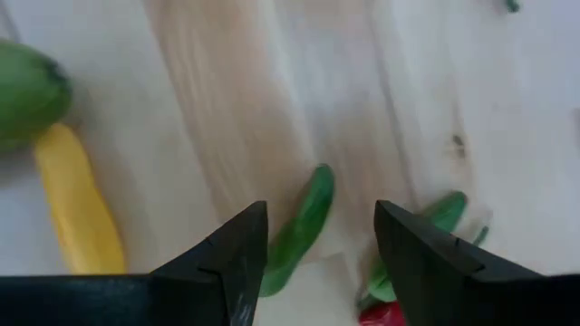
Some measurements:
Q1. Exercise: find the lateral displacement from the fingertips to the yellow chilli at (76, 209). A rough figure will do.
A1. Close to 0.09 metres to the left.

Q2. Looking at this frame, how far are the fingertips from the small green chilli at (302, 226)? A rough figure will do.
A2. roughly 0.01 metres

